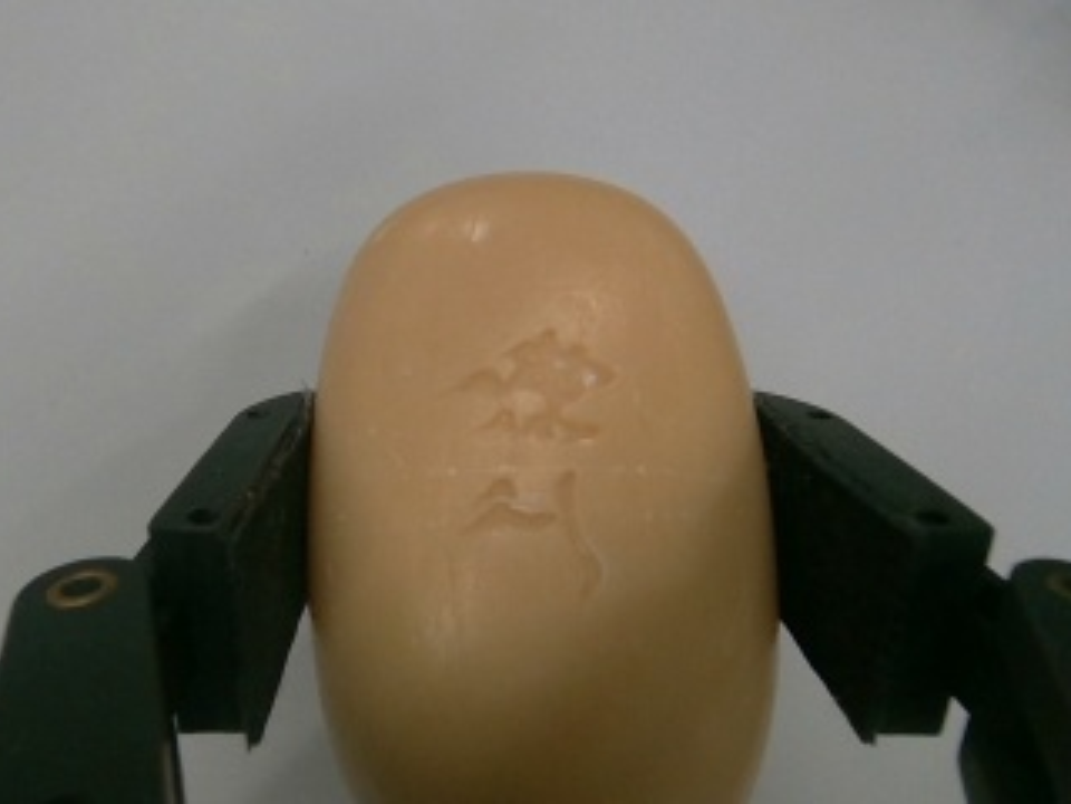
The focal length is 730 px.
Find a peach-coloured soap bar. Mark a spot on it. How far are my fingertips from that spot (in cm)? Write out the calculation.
Where the fingertips would meet: at (514, 450), depth: about 11.4 cm
Peach-coloured soap bar: at (543, 581), depth: about 7.3 cm
Forward = object depth - fingertip depth = 7.3 - 11.4 = -4.1 cm
Right of the fingertips: about 0.0 cm
Down from the fingertips: about 1.0 cm
Straight-line distance = sqrt(forward^2 + right^2 + down^2) = sqrt((-4.1)^2 + 0.0^2 + 1.0^2) = 4.2 cm
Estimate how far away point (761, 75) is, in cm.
18.5
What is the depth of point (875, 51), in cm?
18.8
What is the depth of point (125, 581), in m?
0.067
